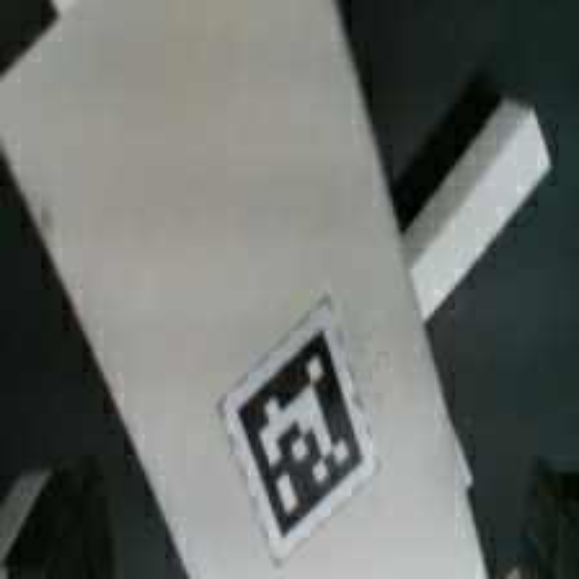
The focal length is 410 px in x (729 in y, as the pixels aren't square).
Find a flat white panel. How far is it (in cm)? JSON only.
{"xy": [182, 233], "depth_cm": 7.9}
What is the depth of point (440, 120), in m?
0.245
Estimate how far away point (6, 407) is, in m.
0.264
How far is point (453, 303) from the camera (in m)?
0.267
